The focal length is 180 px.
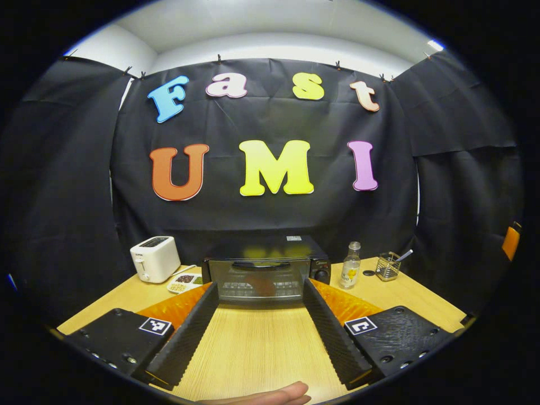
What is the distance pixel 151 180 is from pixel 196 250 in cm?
46.8

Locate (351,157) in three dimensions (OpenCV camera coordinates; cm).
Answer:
(42.2, -26.5, 83.4)

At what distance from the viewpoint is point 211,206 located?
81.0 centimetres

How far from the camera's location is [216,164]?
0.81 meters

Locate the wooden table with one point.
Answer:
(254, 349)

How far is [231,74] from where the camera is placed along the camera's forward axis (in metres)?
0.80

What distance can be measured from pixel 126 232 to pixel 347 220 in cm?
120.6

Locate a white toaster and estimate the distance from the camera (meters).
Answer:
(155, 259), 0.528 meters

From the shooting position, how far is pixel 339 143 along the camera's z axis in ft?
2.77

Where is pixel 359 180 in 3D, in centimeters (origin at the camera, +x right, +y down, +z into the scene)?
(45.5, -12.7, 83.3)

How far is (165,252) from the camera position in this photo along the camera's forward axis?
600mm

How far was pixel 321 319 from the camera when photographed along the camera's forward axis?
90mm

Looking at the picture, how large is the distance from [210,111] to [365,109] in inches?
35.76

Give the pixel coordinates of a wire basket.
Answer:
(387, 266)

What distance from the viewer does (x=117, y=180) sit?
2.324 feet

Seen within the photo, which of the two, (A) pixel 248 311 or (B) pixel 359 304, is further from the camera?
(A) pixel 248 311

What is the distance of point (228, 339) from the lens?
0.31m

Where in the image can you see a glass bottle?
(351, 265)

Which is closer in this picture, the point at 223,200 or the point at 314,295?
the point at 314,295

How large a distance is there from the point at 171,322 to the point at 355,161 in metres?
0.96

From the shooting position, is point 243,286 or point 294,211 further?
point 294,211

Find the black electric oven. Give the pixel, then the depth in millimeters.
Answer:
[265,269], 428 millimeters
